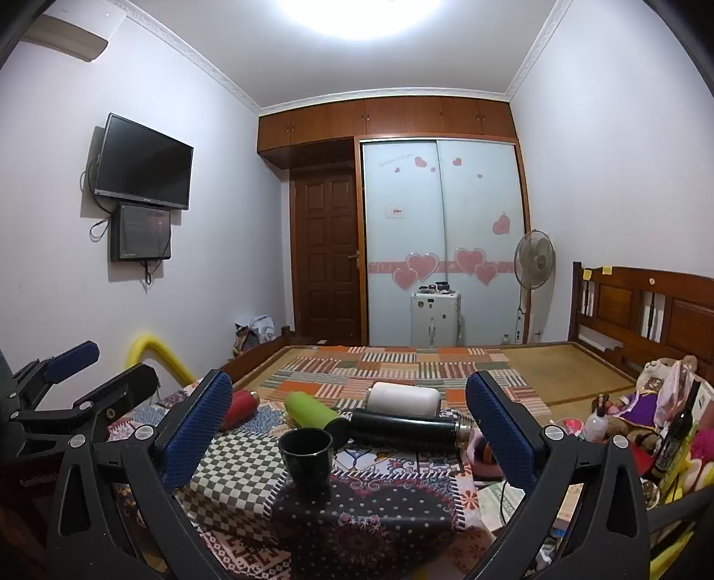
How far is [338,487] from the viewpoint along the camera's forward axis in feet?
1.083

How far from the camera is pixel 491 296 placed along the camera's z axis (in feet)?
7.417

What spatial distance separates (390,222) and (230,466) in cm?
226.6

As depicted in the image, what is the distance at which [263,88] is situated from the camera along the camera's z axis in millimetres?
1975

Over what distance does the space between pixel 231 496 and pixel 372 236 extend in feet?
7.522

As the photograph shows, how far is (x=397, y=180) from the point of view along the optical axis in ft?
7.643

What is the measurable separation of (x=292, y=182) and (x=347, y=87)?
1342 millimetres

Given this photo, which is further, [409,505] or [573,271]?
[573,271]

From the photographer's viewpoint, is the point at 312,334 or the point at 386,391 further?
the point at 312,334

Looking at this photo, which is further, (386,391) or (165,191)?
(165,191)

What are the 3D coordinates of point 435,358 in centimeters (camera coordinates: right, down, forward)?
(42.2, 36.2, 141.6)

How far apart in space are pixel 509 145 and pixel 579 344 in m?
1.861

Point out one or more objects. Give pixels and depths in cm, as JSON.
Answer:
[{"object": "cup", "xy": [307, 455], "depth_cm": 29.4}]

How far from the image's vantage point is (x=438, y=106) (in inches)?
84.02

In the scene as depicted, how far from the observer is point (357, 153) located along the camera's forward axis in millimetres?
2326

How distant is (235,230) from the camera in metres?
2.178

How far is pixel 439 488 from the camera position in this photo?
31.5 cm

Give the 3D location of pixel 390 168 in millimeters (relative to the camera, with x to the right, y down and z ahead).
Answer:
(304, -1097, 2328)
